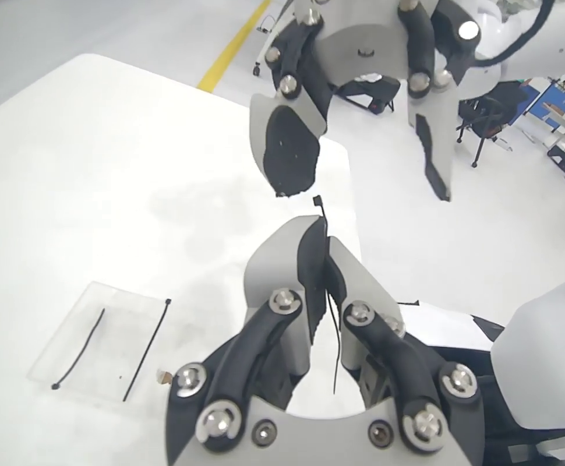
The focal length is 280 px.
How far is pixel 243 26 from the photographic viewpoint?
264.2 cm

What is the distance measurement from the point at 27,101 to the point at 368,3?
1.836 feet

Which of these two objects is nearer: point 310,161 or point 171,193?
point 310,161

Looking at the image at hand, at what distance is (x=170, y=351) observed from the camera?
0.296m

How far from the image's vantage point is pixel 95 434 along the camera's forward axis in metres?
0.238

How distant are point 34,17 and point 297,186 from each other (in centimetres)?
255.6

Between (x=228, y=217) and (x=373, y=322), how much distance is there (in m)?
0.371

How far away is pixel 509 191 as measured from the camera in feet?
7.809

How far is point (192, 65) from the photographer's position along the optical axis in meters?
1.895

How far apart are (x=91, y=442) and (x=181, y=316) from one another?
0.126 m

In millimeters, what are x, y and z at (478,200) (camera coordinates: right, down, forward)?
(1587, -267, 2061)

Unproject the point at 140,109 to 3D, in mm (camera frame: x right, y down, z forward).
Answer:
(-254, -221, 527)

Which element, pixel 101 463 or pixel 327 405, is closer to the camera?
pixel 101 463

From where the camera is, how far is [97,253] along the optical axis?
1.119ft

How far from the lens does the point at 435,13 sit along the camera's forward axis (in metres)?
0.104

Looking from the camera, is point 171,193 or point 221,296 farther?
point 171,193

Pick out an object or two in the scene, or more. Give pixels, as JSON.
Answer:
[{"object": "black zip tie", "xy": [321, 213]}, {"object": "clear flat tray", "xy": [108, 347]}]

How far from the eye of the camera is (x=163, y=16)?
7.486 feet
